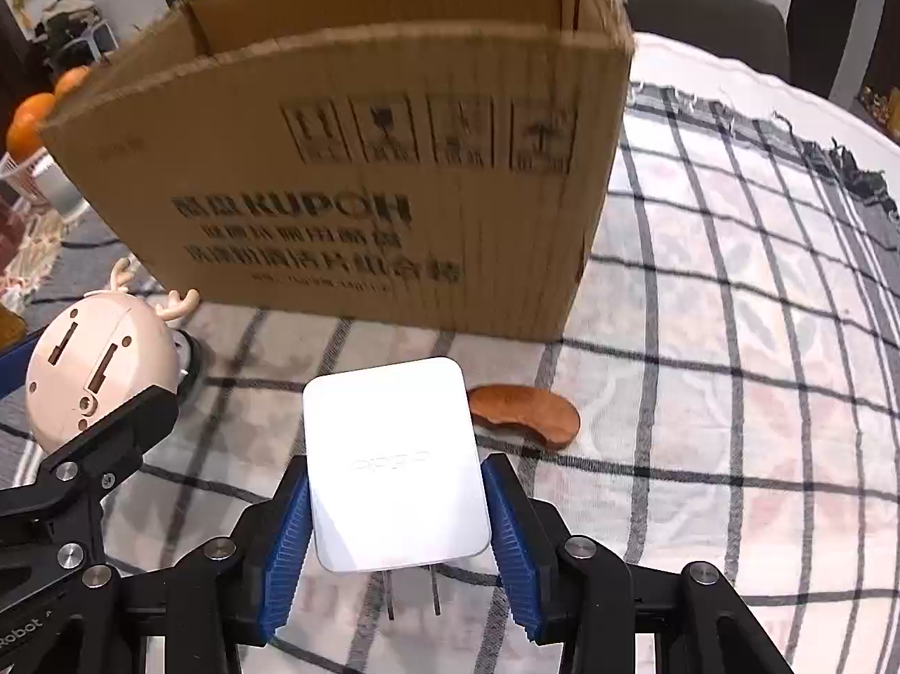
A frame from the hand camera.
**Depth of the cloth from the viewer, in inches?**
about 7.0 inches

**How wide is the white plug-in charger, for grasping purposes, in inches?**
about 1.7 inches

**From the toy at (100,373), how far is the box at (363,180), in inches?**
about 4.3 inches

